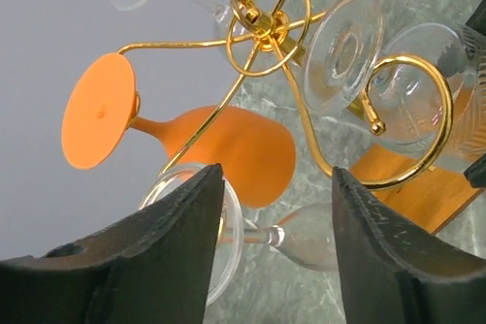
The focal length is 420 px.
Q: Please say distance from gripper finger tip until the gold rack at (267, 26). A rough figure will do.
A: 102 mm
